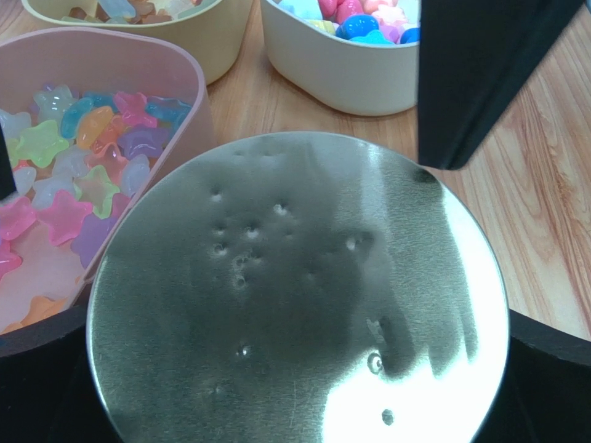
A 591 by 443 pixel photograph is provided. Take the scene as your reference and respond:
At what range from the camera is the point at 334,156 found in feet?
0.302

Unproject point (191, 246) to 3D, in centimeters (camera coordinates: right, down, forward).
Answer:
(-2.1, 0.5, 8.2)

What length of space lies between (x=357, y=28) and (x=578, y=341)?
16.2 centimetres

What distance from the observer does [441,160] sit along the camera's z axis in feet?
0.285

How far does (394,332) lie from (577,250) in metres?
0.131

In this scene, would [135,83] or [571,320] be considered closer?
[571,320]

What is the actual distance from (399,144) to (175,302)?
0.147 m

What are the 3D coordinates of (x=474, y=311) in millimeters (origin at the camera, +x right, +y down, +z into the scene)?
(33, 17, 73)

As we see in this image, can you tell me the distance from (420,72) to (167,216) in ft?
0.206

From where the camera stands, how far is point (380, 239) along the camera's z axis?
0.081 meters

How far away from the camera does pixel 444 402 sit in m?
0.066

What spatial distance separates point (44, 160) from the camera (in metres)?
0.184

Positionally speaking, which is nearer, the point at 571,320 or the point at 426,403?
the point at 426,403

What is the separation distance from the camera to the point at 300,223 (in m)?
0.084

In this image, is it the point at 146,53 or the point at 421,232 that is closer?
the point at 421,232

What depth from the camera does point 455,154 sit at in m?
0.084

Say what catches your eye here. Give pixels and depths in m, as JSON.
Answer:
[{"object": "round metal lid", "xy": [298, 296], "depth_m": 0.076}]

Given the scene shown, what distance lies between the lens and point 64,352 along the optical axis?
0.265ft
